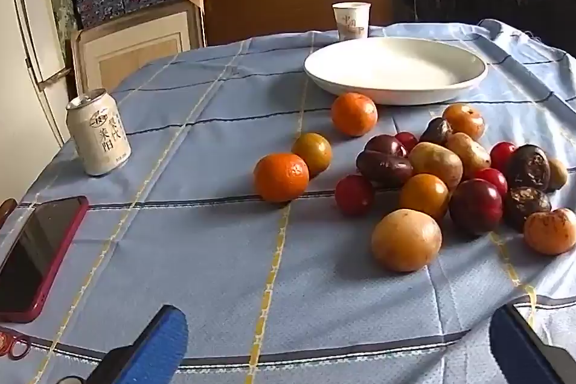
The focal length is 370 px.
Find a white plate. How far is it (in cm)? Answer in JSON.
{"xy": [398, 71], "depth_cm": 53.7}
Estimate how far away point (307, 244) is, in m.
0.27
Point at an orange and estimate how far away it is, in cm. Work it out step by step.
Location: (281, 177)
Edge pixels: (253, 178), (308, 178)
Size in pixels = 308 - 253 = 55 px
Actual size: about 4.5 cm
Depth = focal length * actual size / size in pixels = 370 * 4.5 / 55 = 30.3 cm
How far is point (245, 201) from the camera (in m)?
0.32
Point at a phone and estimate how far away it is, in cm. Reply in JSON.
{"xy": [29, 248], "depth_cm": 27.1}
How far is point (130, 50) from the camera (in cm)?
130.4
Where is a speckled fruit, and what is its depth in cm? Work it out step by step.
Location: (408, 237)
Edge pixels: (382, 264), (430, 216)
Size in pixels = sqrt((430 - 382)^2 + (264 - 216)^2) = 68 px
Actual size: about 4.4 cm
Depth = focal length * actual size / size in pixels = 370 * 4.4 / 68 = 23.9 cm
